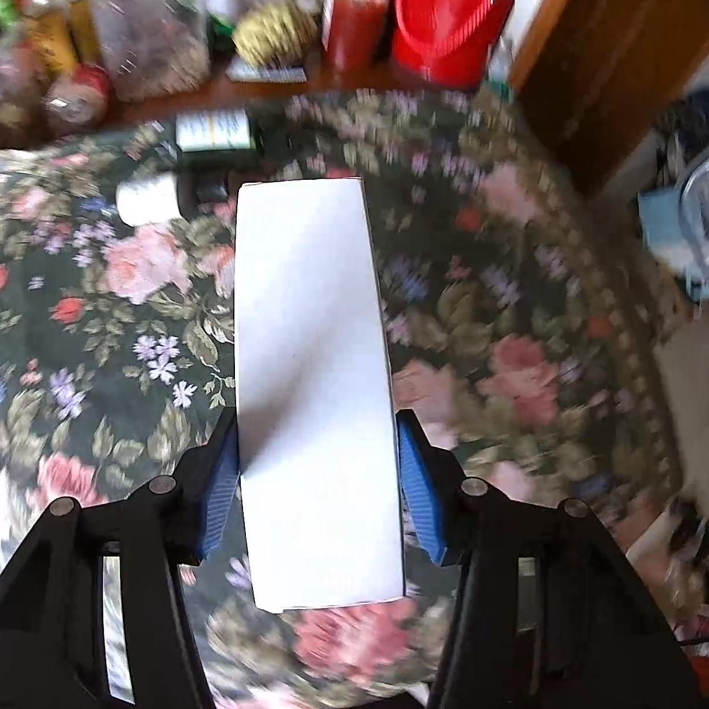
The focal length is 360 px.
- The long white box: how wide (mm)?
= 49
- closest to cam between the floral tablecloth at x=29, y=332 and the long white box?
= long white box
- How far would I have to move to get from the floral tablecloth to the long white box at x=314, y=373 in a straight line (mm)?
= 182
